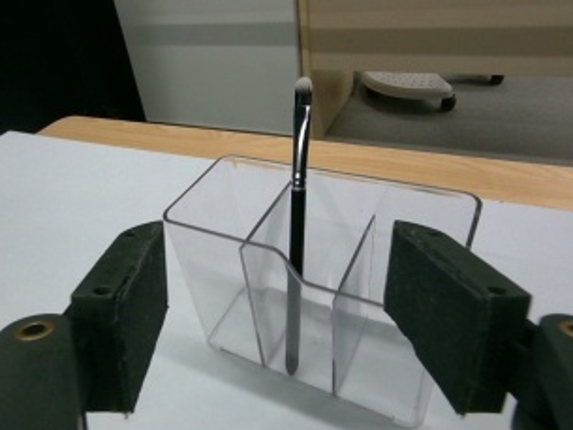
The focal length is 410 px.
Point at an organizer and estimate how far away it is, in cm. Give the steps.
Pixel: (226, 220)
Endpoints: (278, 373), (332, 173)
Apparent span = sqrt((332 - 278)^2 + (373 - 173)^2) = 207 px
Actual span: about 11.2 cm
Distance from the camera = focal length * actual span / apparent span = 410 * 11.2 / 207 = 22.2 cm
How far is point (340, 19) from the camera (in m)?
1.262
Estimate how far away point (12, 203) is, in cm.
42.0
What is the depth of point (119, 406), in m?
0.073
